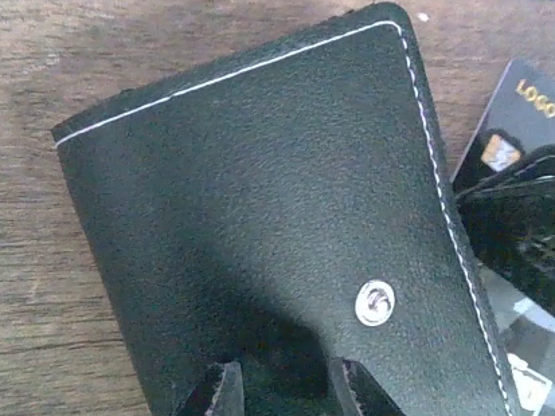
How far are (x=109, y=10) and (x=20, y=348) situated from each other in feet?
0.237

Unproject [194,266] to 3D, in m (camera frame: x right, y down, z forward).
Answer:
(-0.014, 0.010, 0.091)

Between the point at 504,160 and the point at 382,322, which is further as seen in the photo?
the point at 504,160

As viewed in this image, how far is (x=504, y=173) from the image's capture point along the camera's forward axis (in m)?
0.126

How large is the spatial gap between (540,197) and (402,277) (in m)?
0.035

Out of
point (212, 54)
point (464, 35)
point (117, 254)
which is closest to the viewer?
point (117, 254)

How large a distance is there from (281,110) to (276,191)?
0.014 meters

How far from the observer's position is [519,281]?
12.0 cm

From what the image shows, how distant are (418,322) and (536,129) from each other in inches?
3.05

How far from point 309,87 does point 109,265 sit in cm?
4.7

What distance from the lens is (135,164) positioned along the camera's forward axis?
0.290ft

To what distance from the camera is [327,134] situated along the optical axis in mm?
95

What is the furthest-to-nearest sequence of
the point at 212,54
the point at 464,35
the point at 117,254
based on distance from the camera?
the point at 464,35, the point at 212,54, the point at 117,254

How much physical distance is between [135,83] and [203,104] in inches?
1.17

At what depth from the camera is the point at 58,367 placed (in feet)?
0.359

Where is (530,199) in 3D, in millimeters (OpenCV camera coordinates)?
(53, -2, 110)

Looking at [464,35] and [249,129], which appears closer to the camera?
[249,129]

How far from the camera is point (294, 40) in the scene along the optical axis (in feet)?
0.306

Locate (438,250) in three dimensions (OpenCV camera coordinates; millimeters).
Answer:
(31, 8, 102)

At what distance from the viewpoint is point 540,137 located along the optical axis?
0.481 feet

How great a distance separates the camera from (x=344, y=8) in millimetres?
125

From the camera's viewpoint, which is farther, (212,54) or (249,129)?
(212,54)

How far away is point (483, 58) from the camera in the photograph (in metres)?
0.140
